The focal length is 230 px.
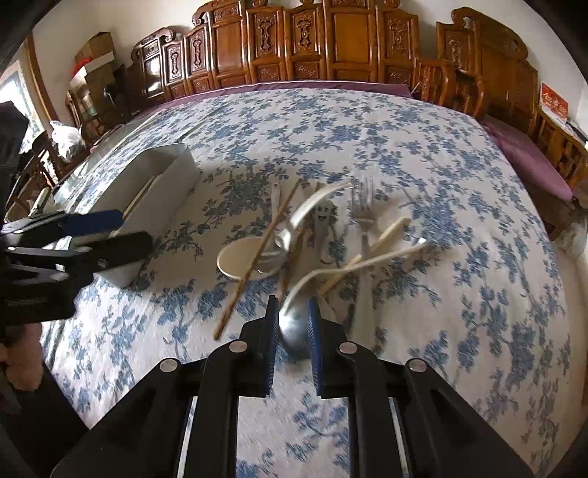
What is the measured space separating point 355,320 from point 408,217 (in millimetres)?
128

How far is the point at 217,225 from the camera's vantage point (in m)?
0.242

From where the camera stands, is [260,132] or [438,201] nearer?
[438,201]

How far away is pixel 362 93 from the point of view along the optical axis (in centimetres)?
46.4

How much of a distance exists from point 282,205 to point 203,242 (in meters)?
0.095

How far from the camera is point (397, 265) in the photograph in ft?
0.622

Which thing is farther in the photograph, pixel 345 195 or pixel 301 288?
pixel 345 195

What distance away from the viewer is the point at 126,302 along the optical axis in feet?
0.641

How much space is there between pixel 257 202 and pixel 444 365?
25.0 cm

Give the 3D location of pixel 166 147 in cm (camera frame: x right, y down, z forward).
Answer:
(-19.5, -15.6, 28.6)

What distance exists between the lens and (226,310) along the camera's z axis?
0.173m

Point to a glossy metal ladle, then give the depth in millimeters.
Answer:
(298, 331), 155 millimeters

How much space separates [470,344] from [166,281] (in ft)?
0.968

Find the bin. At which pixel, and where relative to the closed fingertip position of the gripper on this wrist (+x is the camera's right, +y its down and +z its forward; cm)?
[154,206], offset (-16.2, -8.5, 9.8)

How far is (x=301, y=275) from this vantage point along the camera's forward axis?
196 millimetres

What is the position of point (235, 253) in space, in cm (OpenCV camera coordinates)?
(-4.9, 0.5, 18.7)

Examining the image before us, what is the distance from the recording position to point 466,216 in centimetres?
21.2

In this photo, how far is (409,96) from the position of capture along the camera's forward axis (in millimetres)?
726

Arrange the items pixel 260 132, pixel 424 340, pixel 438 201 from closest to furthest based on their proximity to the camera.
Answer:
1. pixel 424 340
2. pixel 438 201
3. pixel 260 132
